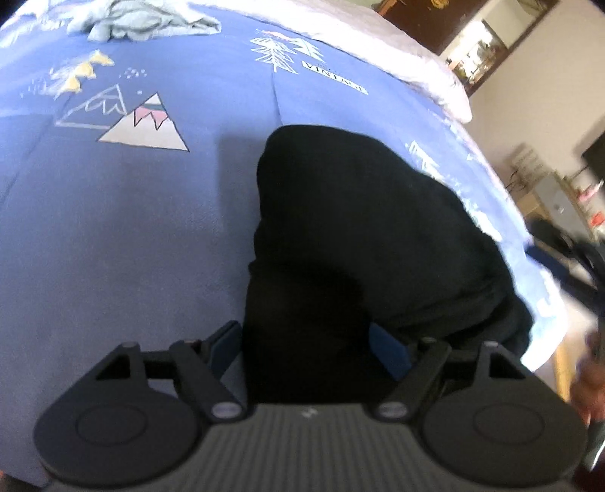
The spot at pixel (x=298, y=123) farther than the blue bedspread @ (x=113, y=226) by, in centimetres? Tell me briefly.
17.8 cm, approximately.

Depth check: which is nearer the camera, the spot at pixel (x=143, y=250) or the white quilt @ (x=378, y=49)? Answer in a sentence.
The nearer one is the spot at pixel (x=143, y=250).

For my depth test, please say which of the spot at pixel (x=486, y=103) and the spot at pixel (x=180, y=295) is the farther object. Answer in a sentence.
That would be the spot at pixel (x=486, y=103).

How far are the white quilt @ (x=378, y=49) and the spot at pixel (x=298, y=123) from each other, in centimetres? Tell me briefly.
Approximately 67.5 cm.

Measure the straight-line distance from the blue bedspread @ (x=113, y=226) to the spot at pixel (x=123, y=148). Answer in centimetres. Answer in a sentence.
It's about 8.8 cm.

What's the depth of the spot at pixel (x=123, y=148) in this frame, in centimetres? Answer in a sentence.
It's roughly 19.5 cm from the lens.

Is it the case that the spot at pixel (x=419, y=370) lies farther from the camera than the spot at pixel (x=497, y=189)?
Nope

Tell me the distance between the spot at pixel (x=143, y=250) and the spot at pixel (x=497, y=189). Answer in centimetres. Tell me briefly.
About 92.1 cm.

